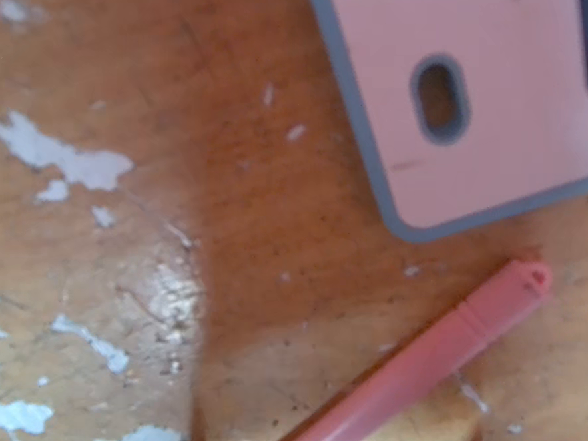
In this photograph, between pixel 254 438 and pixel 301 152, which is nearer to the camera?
pixel 301 152

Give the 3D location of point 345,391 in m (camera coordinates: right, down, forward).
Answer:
(0.010, 0.030, 0.084)

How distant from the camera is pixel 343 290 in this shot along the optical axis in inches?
2.92

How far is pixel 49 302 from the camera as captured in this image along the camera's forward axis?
0.08 m

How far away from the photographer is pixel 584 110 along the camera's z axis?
56mm

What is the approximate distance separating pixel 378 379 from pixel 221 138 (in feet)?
0.16

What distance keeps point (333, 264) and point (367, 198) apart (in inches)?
0.48

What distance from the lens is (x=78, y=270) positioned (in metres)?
0.08

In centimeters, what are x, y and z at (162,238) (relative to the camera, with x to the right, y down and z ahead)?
(-2.0, 0.3, 7.3)

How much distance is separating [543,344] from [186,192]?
0.07 meters

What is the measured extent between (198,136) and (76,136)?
0.057 ft

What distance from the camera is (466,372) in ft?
0.26

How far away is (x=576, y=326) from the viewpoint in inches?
2.87

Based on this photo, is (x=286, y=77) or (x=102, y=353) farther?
(x=102, y=353)

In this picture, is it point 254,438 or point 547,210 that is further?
point 254,438

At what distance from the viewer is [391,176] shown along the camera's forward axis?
0.205 feet

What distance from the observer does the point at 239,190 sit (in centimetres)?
6.8
